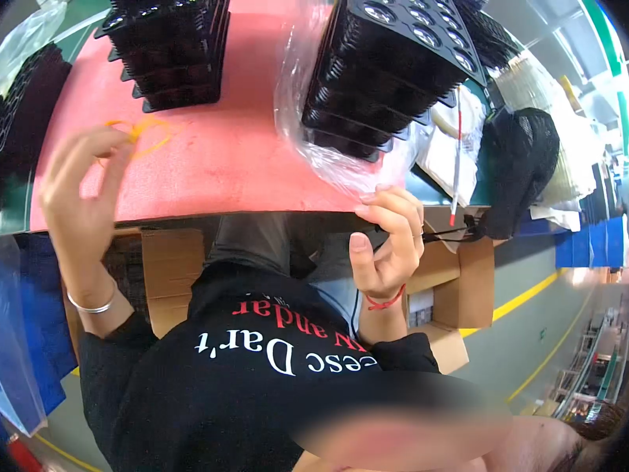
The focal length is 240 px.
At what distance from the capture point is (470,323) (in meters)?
0.85

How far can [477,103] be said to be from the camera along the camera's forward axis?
0.34m

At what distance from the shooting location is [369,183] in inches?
9.50

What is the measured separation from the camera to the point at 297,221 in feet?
1.75

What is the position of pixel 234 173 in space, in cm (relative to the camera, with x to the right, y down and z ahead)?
(-8.2, -6.4, 23.2)

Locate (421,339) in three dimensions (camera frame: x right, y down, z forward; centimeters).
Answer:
(18.7, 18.1, 36.4)

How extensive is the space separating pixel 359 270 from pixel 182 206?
183mm

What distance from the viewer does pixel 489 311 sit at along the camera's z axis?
0.81m

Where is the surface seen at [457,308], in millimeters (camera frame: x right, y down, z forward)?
(629, 318, 895)

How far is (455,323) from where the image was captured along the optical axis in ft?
2.97

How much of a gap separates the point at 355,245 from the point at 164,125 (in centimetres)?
24.2

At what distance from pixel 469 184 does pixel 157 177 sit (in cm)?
40.3

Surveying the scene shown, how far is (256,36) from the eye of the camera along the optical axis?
231mm

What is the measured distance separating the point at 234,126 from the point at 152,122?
0.10m

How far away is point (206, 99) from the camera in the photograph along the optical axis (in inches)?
8.70

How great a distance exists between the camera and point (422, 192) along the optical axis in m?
0.31
